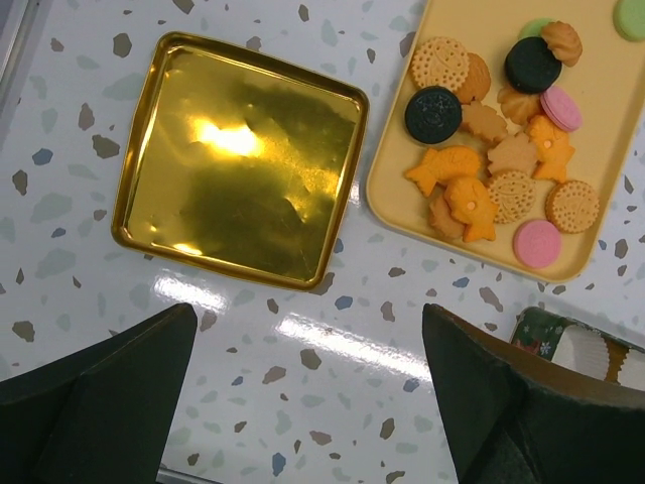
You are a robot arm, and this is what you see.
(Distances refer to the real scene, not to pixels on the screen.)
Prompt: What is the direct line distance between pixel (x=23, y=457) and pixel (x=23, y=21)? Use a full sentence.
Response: The segment joining pixel (x=23, y=457) and pixel (x=23, y=21) has a length of 365 mm.

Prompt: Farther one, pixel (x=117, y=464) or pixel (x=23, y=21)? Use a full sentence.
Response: Given pixel (x=117, y=464) and pixel (x=23, y=21), the farther one from the lens is pixel (x=23, y=21).

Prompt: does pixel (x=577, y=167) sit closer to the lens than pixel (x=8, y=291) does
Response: No

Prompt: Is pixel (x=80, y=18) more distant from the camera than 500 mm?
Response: No

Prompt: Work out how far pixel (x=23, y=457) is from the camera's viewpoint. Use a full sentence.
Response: Pixel (x=23, y=457) has a depth from the camera of 64 mm.

